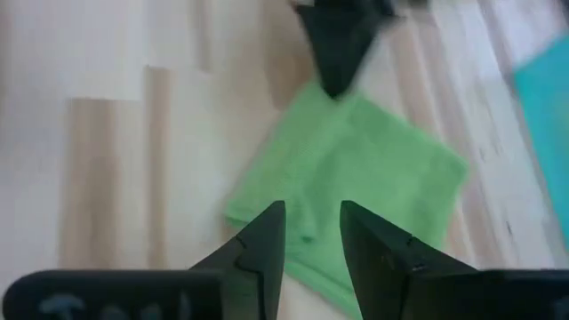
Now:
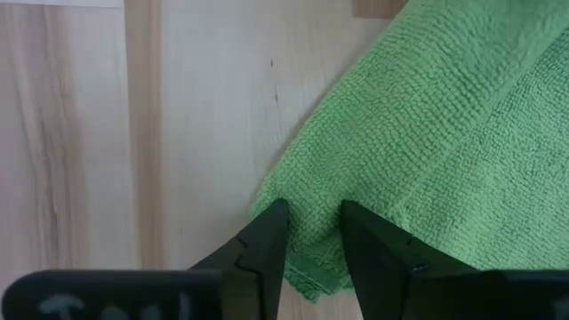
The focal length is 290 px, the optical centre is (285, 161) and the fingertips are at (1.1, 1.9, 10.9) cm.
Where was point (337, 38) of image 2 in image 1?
[260, 122]
